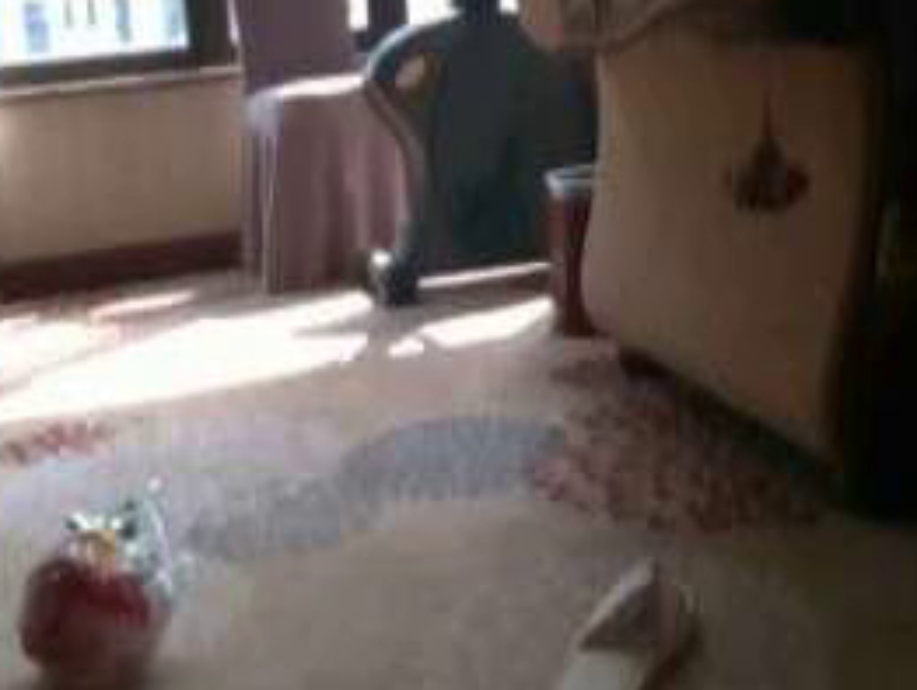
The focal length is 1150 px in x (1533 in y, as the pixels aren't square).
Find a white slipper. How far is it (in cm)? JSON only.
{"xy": [635, 635], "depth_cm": 116.6}
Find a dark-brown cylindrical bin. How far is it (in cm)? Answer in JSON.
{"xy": [572, 180], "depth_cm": 236.9}
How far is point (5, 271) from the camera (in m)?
3.52
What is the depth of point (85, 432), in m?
2.10
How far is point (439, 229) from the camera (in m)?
3.03
